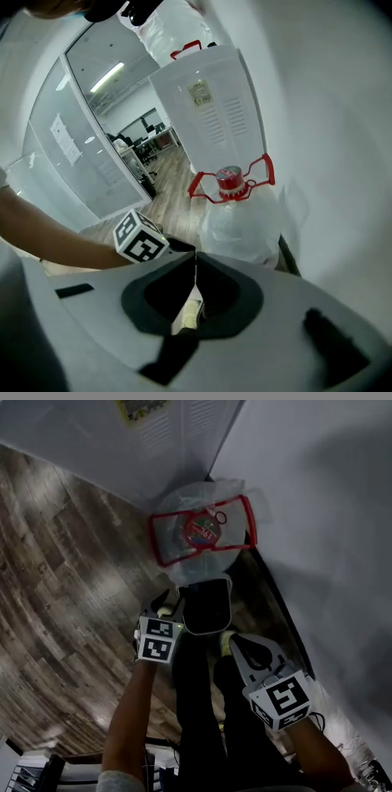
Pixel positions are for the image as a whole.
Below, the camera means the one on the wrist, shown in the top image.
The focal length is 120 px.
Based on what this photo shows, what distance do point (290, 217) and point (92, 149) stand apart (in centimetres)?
182.9

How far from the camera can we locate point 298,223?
293mm

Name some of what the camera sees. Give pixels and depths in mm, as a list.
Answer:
- jug [239,214]: 254 mm

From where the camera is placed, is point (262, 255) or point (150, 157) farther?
point (150, 157)

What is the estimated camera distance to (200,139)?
35.8cm

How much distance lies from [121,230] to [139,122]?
4.34 meters

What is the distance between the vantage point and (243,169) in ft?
1.36

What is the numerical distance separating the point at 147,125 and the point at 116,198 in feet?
9.65

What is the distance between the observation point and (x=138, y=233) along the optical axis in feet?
0.57

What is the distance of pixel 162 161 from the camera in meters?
3.25

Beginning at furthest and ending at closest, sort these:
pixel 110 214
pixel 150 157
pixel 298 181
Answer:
pixel 150 157 → pixel 110 214 → pixel 298 181

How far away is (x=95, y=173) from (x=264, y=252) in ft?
6.12

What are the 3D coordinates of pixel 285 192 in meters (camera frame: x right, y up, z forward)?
(0.302, 0.011, 0.330)

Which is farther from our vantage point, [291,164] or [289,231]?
[289,231]

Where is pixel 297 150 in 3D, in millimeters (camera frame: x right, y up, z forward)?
(238, 105, 209)

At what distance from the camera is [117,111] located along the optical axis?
288.9cm

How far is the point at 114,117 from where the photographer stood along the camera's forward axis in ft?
9.88

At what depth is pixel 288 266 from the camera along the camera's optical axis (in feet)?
1.38
